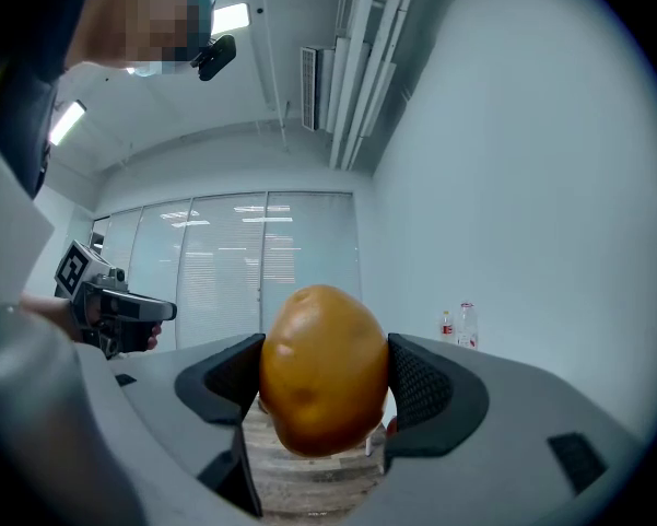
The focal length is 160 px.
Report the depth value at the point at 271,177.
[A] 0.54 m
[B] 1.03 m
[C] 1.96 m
[C] 1.96 m
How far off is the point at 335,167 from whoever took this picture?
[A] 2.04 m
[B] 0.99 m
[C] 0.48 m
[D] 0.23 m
[A] 2.04 m
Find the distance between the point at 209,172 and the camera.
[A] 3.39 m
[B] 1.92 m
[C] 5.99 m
[B] 1.92 m
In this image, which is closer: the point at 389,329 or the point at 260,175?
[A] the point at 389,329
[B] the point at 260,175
[A] the point at 389,329
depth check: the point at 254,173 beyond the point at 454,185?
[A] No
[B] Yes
[B] Yes
